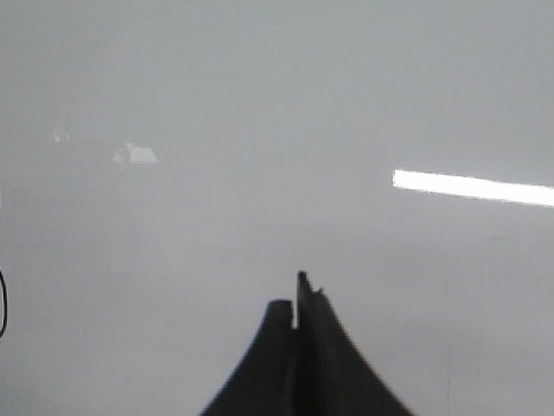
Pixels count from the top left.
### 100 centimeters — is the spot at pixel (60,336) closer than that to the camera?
Yes

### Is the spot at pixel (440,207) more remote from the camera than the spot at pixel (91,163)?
No

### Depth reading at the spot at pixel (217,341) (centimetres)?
39.6 centimeters

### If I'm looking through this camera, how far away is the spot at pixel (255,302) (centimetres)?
38.8 centimeters

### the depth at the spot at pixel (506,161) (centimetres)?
34.7 centimeters

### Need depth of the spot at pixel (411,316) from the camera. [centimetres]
35.9 centimeters

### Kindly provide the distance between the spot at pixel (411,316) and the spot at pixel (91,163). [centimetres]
25.0 centimeters

